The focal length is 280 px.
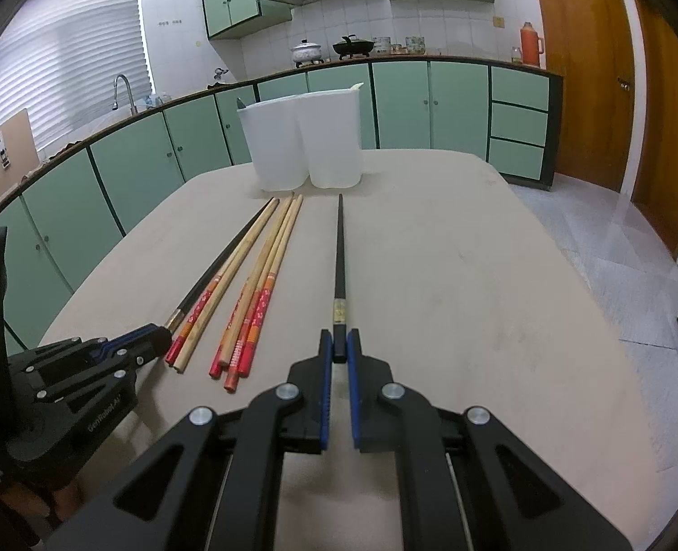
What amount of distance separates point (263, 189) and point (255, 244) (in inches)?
5.61

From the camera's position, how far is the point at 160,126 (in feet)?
3.717

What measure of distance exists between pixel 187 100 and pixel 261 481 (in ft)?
6.103

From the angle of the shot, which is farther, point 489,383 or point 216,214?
point 216,214

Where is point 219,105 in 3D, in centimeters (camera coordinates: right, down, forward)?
(-81.1, -115.1, 148.7)

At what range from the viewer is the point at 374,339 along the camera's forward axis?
0.160 m

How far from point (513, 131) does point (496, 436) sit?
1.776 metres

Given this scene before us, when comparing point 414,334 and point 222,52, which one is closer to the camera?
point 414,334

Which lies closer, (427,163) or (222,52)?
(427,163)

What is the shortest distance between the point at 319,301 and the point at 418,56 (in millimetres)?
1700

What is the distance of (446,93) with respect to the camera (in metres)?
1.273

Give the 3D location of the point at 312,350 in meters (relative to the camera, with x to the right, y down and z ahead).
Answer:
(-0.016, 0.044, 0.160)

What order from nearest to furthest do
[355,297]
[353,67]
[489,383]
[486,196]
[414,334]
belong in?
1. [489,383]
2. [414,334]
3. [355,297]
4. [486,196]
5. [353,67]

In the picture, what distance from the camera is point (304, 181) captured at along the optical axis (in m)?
0.365

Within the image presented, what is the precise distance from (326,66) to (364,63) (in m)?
0.270

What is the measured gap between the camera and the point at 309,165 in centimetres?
33.5

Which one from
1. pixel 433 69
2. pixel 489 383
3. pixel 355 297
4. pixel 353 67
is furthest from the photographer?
pixel 353 67

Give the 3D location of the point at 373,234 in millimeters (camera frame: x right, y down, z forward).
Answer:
(31, -37, 245)

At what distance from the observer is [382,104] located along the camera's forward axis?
1.490 m

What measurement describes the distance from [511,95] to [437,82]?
450 mm

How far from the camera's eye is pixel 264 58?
1.968 metres

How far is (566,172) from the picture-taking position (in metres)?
1.559

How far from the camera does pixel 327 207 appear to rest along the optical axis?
0.299 m
